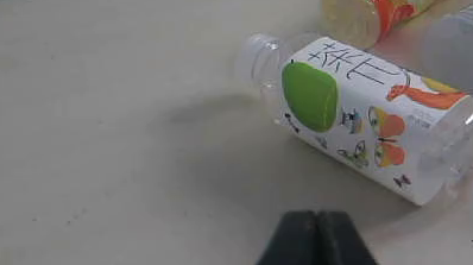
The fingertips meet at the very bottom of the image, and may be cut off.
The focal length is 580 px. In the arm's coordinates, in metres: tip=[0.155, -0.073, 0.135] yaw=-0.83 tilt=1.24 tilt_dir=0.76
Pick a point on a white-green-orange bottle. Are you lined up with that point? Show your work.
White-green-orange bottle: pixel (365, 118)
Going straight down, the gripper lands: below the image
Gap right in the image ≈ 0.020 m
Gap up in the image ≈ 0.178 m
Image right, in the arm's axes = (cos(yaw), sin(yaw)) = (cos(-0.83), sin(-0.83)) = (0.675, -0.738)
Image up, in the arm's axes = (-sin(yaw), cos(yaw)) = (0.738, 0.675)
Move = gap right · image right + gap up · image up = 0.020 · (0.675, -0.738) + 0.178 · (0.738, 0.675) = (0.145, 0.105) m
Goal = tip + move = (0.155, -0.073) + (0.145, 0.105) = (0.300, 0.032) m
Length of the move = √(0.145² + 0.105²) = 0.179 m
Lined up (within 0.02 m)? 0.179 ≥ 0.02, so no
